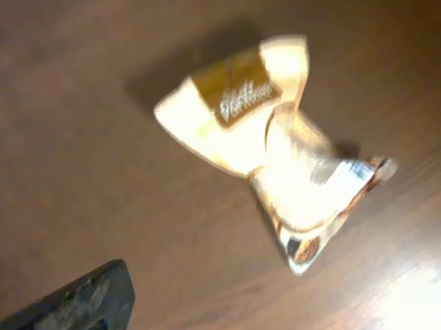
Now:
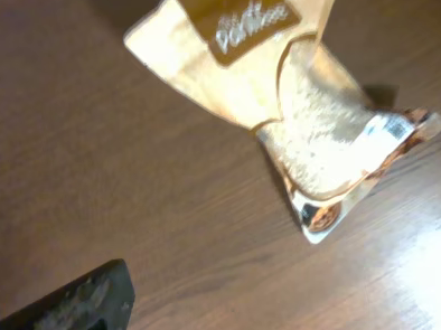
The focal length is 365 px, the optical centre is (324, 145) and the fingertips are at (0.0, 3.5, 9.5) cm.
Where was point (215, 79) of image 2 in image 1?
[218, 139]
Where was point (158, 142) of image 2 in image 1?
[171, 192]
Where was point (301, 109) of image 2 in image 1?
[285, 160]
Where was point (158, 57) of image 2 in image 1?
[177, 123]
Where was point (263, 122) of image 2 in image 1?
[254, 169]
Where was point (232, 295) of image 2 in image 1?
[228, 325]
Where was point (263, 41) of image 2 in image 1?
[254, 110]
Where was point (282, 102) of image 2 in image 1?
[269, 154]
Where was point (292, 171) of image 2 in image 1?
[279, 210]
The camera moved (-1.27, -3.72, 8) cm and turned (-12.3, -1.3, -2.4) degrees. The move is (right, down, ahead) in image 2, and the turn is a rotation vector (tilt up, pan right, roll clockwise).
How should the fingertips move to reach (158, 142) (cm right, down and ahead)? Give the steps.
Same point in image 1: (171, 192)
Lens distortion: small
Without the rotation = (171, 192) rotated by (12.3, 1.3, 2.4) degrees = (181, 107)
Shift in y = 107 - 142 = -35 px
Pixels from centre = 107 - 145 = -38 px
Depth = (focal length * move down - pixels from centre * move ahead) / shift = (365 * (-3.72) - (-38) * 8) / (-35) = (-1357.8 - (-304)) / (-35) = -1053.8 / (-35) = 30.1 cm
Right of the camera = (x - centre x) * depth / focal length = (158 - 324) * 30.1 / 365 = -13.7 cm
Down from the camera = (y - centre y) * depth / focal length = (142 - 145) * 30.1 / 365 = -0.2 cm
From the fingertips = (right, down, depth) - fingertips = (-13.7, -0.2, 30.1) - (0.0, 3.5, 9.5) = (-13.7, -3.7, 20.6) cm
If I closed now, would that point be between the fingertips? no
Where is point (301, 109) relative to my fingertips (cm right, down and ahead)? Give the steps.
Same point in image 1: (285, 160)
Lens distortion: small
Without the rotation = (285, 160) rotated by (12.3, 1.3, 2.4) degrees = (294, 80)
Shift in y = 80 - 109 = -29 px
Pixels from centre = 80 - 145 = -65 px
Depth = (focal length * move down - pixels from centre * move ahead) / shift = (365 * (-3.72) - (-65) * 8) / (-29) = (-1357.8 - (-520)) / (-29) = -837.8 / (-29) = 28.9 cm
Right of the camera = (x - centre x) * depth / focal length = (301 - 324) * 28.9 / 365 = -1.8 cm
Down from the camera = (y - centre y) * depth / focal length = (109 - 145) * 28.9 / 365 = -2.9 cm
From the fingertips = (right, down, depth) - fingertips = (-1.8, -2.9, 28.9) - (0.0, 3.5, 9.5) = (-1.8, -6.4, 19.4) cm
If I closed now, would that point be between the fingertips? no
